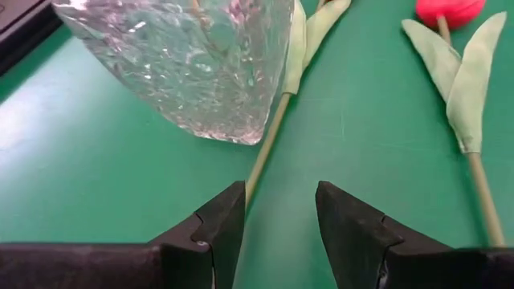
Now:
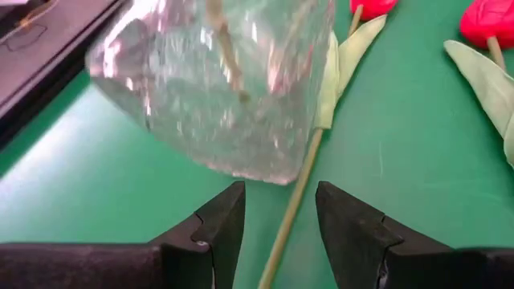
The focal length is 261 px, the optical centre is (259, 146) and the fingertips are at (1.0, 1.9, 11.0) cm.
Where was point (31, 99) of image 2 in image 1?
out of view
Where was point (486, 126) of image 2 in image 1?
[433, 94]
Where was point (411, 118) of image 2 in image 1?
[371, 87]
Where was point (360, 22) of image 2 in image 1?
[327, 1]
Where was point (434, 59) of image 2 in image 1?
[393, 36]
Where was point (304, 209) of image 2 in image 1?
[272, 166]
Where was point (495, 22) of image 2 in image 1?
[445, 3]
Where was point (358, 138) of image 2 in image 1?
[323, 104]
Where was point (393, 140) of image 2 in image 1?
[354, 106]
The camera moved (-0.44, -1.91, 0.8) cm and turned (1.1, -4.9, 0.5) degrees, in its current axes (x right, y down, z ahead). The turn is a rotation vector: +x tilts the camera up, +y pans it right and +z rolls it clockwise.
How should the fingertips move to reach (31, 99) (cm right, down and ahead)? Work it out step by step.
Same point in image 1: out of view, so can't triangulate
Depth by eye ≈ 20.4 cm
Right of the camera ≈ -18.0 cm
Down from the camera ≈ -3.8 cm
From the fingertips = (right, down, depth) − fingertips = (-18.0, -3.8, 20.4) − (1.0, 1.9, 11.0) = (-19.0, -5.7, 9.4) cm
Would closing now pinch that exact spot? no
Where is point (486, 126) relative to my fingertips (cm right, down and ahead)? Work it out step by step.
Same point in image 1: (433, 94)
Lens distortion: small
With the camera's turn undone = (433, 94) rotated by (-1.1, 4.9, -0.5) degrees = (466, 94)
Parallax in y = 94 − 126 = -32 px
Pixels from centre = 94 − 146 = -52 px
Depth = (focal length × move down − pixels from centre × move ahead) ÷ parallax = (261 × (-1.91) − (-52) × 0.8) ÷ (-32) = (-498.51 − (-41.6)) ÷ (-32) = -456.91 ÷ (-32) = 14.3 cm
Right of the camera ≈ 12.6 cm
Down from the camera ≈ -1.1 cm
From the fingertips = (right, down, depth) − fingertips = (12.6, -1.1, 14.3) − (1.0, 1.9, 11.0) = (11.6, -3.0, 3.3) cm
Would closing now pinch that exact spot? no
